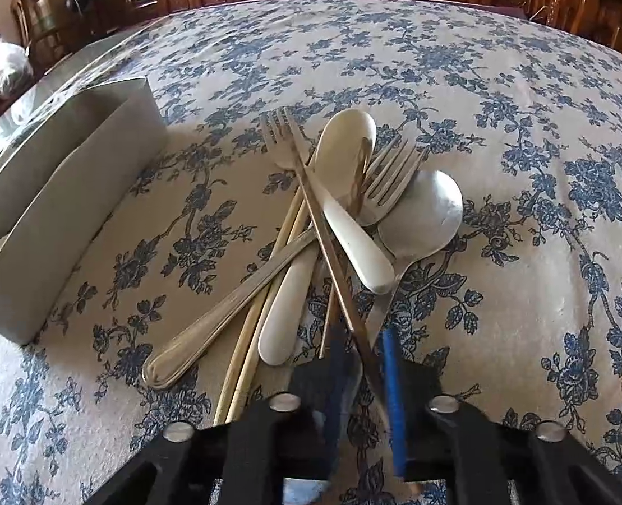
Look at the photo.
> Estimate how far from the lens pixel (529, 350) is. (in cm)
12.1
> Tell me which of pixel (256, 444) and pixel (96, 142) is more distant from the lens.
pixel (96, 142)
> Tell me how far into the scene pixel (115, 477) sits, measured from the camera. (in cm)
5.4
